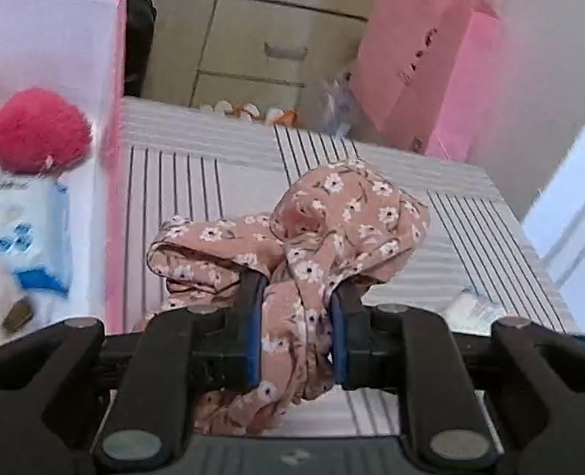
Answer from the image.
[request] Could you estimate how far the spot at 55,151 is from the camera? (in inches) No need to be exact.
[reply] About 12 in.
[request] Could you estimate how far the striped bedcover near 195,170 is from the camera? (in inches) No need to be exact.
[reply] About 15 in.
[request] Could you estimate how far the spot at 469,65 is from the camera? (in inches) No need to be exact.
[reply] About 29 in.
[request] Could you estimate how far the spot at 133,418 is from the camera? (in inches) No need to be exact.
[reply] About 3 in.
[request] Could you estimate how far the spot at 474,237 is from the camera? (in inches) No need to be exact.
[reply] About 17 in.
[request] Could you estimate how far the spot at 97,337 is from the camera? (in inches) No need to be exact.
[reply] About 4 in.
